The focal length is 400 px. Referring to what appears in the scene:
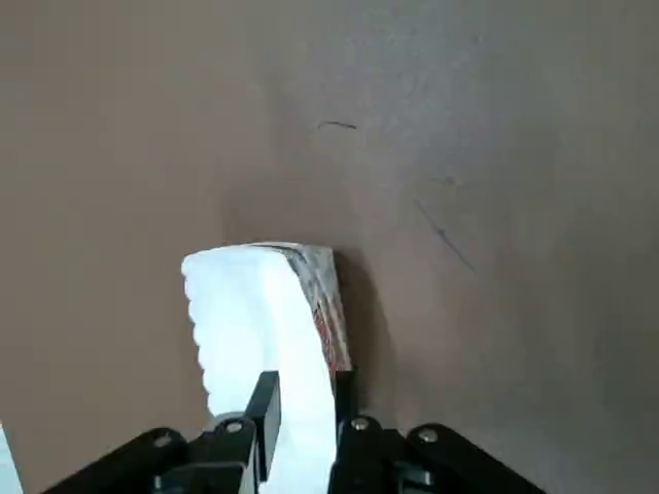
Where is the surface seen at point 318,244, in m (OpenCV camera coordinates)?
(-0.007, -0.002, 0.215)

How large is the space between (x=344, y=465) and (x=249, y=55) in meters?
0.202

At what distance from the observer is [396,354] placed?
0.684 feet

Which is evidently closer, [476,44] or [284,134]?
[476,44]

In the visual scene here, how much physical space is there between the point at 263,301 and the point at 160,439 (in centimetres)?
7.9

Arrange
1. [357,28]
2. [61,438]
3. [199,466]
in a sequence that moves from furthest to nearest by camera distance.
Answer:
[61,438] → [357,28] → [199,466]

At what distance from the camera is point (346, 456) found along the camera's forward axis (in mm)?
91

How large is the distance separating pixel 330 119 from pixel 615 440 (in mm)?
200

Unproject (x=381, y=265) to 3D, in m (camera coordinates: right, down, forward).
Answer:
(0.026, 0.008, 0.204)

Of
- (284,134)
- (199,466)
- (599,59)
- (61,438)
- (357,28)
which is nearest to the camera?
(199,466)

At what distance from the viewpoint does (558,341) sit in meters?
0.179

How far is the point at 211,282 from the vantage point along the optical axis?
18.4 centimetres

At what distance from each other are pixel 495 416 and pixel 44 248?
32.4 centimetres

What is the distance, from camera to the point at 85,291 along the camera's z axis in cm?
28.9

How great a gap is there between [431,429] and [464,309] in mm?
99

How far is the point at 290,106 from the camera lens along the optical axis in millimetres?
208

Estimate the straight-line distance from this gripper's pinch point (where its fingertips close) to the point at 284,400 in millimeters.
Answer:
33

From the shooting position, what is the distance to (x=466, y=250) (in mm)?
188

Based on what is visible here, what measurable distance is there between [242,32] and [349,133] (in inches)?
3.22

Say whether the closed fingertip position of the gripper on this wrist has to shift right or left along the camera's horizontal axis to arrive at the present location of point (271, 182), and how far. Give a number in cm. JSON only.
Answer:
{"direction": "left", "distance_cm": 2.4}

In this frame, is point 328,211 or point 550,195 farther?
point 328,211

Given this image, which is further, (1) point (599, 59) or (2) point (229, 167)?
(2) point (229, 167)

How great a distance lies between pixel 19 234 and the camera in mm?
306

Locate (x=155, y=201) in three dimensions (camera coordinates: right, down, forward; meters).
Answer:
(-0.111, -0.030, 0.251)

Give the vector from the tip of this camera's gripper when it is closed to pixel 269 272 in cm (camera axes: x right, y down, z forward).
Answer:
(-1.7, -4.5, 1.3)

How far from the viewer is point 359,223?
205mm

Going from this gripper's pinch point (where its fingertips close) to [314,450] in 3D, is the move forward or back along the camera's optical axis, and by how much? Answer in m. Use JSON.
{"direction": "forward", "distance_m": 0.026}
